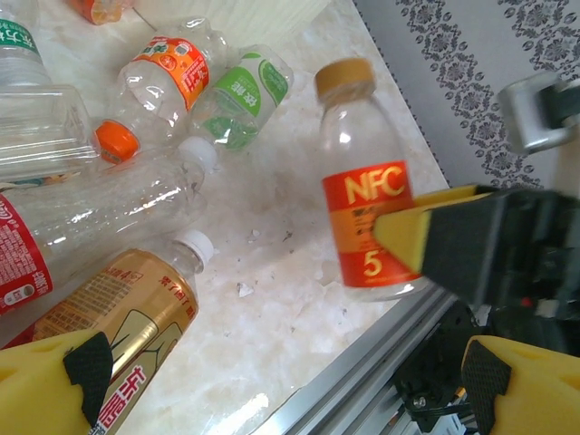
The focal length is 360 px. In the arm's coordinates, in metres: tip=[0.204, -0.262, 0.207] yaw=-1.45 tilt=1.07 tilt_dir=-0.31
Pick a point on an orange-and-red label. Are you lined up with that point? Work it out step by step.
Orange-and-red label: pixel (176, 54)
Where the gripper would land, going straight down: (136, 373)
Offset right in the picture ≈ -0.015 m (as if seen from straight overhead; perspective puts the point's pixel right of the landing spot)
Offset up in the picture ≈ 0.234 m
Picture right, in the arm's axes = (cos(yaw), sin(yaw)) = (cos(-1.45), sin(-1.45)) = (0.121, -0.993)
Picture up, in the arm's axes = (-sin(yaw), cos(yaw)) = (0.993, 0.121)
Move = offset right × picture right + offset up × picture up = -0.015 × (0.121, -0.993) + 0.234 × (0.993, 0.121) = (0.231, 0.043) m
New position = tip + move = (0.204, -0.262) + (0.231, 0.043) = (0.435, -0.219) m
Distance to move = √(0.231² + 0.043²) = 0.235 m
Lined up (within 0.02 m)? 0.235 ≥ 0.02, so no
